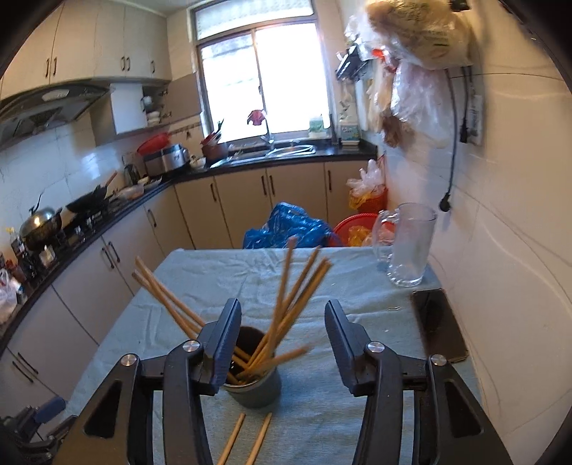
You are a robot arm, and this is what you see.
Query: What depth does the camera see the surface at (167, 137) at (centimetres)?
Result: 169.0 cm
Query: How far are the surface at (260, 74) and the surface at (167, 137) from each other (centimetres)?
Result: 103.5 cm
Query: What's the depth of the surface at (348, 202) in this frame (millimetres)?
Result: 1388 mm
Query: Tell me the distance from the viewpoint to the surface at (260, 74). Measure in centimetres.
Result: 148.4 cm
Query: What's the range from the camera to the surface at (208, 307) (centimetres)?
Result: 41.6 cm
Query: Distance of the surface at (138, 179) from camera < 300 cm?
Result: Yes
